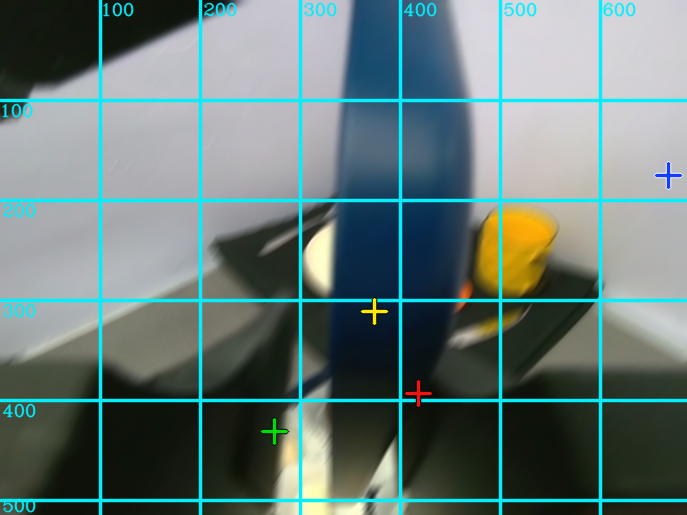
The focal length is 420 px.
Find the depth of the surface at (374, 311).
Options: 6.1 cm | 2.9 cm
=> 6.1 cm
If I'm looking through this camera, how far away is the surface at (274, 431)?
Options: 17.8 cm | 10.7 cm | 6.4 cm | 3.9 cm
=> 10.7 cm
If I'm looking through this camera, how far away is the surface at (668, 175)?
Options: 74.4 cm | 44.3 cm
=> 44.3 cm
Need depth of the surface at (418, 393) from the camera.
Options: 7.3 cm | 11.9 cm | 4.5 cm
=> 7.3 cm
